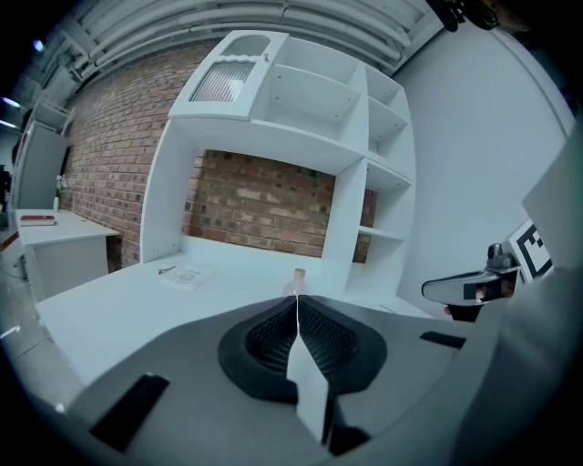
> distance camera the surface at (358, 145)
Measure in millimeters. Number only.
445
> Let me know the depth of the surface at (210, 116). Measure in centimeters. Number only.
31.8
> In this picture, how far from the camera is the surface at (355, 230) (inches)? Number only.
17.0
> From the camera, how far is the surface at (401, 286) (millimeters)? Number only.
714
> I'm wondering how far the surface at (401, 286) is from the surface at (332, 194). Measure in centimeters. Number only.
73.6
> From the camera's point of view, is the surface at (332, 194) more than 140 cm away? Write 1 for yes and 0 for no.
0
